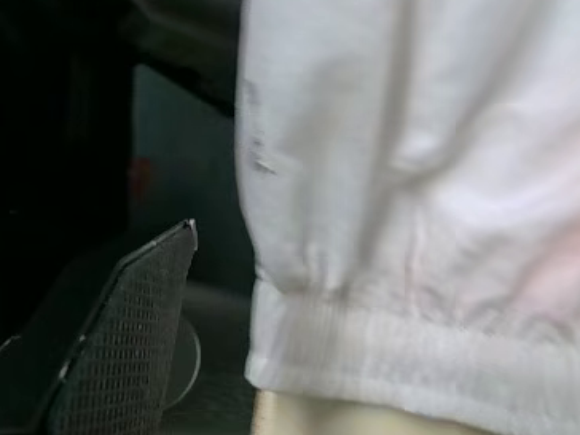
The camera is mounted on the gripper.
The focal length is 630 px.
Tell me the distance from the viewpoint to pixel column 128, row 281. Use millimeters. 78 millimeters
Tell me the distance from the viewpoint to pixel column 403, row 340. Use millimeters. 159 millimeters
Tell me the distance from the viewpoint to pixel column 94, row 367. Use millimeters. 68 millimeters
